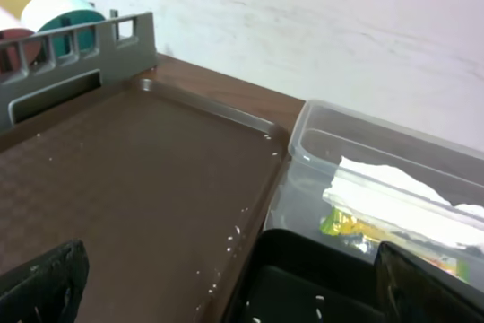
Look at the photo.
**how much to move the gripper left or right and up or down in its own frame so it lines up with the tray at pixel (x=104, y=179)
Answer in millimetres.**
Left: 131 millimetres and down: 75 millimetres.

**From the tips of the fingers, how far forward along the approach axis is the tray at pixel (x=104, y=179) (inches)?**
About 7.8 inches.

